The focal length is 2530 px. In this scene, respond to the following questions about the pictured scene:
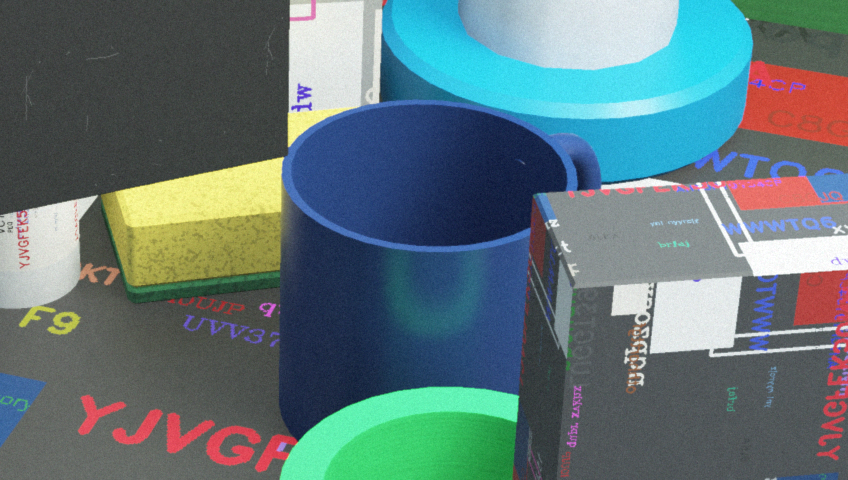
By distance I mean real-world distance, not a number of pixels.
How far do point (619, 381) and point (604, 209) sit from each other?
0.04m

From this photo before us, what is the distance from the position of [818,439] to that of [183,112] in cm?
20.9

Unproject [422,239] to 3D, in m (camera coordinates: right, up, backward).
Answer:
(-0.001, 0.000, -0.841)

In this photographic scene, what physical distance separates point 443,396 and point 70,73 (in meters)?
0.15

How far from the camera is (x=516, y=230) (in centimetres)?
82.5

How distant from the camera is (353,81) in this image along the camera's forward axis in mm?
945

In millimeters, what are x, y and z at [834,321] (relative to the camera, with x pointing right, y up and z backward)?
(93, -18, -573)

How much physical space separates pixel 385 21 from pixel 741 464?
42.0cm

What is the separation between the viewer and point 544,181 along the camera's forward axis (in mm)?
804

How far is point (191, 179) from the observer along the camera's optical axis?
871 millimetres

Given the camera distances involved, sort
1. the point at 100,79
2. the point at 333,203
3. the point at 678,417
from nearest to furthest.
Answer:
the point at 678,417 < the point at 100,79 < the point at 333,203

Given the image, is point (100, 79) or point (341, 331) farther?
point (341, 331)

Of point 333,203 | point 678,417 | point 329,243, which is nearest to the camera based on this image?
point 678,417

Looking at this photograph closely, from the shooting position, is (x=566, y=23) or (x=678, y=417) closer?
(x=678, y=417)

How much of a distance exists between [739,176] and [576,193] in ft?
1.23

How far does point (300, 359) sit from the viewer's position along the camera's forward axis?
0.79 meters

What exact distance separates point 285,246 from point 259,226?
85 millimetres

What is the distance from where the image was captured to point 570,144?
2.693 ft

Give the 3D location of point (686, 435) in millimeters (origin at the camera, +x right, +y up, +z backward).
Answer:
(60, -45, -582)

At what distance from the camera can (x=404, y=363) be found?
0.76m

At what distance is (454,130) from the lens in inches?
32.21

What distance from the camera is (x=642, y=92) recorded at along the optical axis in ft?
3.06
